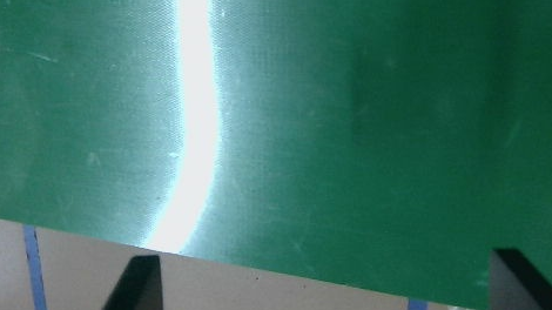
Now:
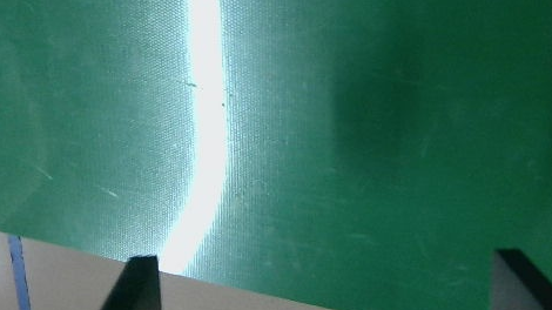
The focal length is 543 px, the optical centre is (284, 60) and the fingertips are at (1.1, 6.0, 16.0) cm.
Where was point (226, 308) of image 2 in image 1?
[235, 295]
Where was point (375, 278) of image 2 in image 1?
[384, 255]
